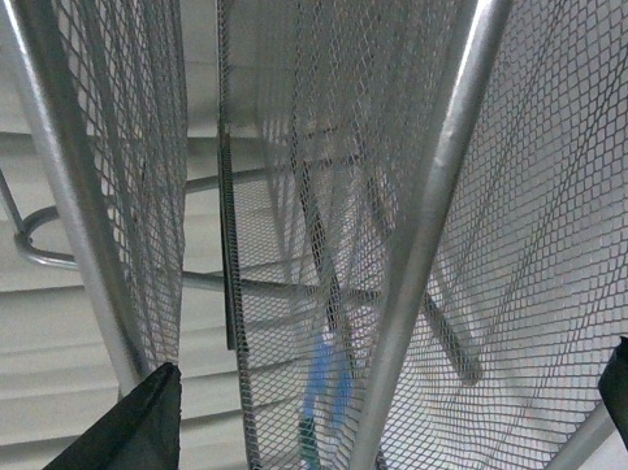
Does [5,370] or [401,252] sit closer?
[401,252]

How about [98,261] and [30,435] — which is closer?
[98,261]

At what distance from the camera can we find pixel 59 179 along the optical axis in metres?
0.079

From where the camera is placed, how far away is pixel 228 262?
0.323 meters

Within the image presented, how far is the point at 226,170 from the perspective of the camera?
1.286 feet

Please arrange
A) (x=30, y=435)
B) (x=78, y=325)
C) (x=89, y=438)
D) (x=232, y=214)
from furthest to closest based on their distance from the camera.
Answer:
(x=30, y=435)
(x=78, y=325)
(x=232, y=214)
(x=89, y=438)

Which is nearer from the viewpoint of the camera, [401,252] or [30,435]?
[401,252]

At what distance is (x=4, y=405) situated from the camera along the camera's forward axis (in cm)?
67.3

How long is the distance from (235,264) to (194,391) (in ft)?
1.616

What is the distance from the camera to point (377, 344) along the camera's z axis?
10.7 centimetres

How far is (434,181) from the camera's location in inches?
3.25

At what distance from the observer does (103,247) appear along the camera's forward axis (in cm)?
8.8

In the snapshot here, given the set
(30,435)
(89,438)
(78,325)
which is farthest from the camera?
(30,435)

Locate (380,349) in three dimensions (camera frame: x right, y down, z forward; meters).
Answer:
(0.014, 0.024, 0.107)

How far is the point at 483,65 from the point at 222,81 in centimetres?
36.7

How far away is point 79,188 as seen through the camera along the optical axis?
80mm

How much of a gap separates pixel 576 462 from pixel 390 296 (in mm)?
77

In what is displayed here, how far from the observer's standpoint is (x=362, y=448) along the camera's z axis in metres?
0.136

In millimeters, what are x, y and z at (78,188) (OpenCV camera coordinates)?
(-36, -7, 80)

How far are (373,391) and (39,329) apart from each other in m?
0.563

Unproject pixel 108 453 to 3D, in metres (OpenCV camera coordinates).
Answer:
(-0.030, 0.032, 0.074)

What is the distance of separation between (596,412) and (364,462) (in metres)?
0.062

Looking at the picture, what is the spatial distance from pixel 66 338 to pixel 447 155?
613 mm
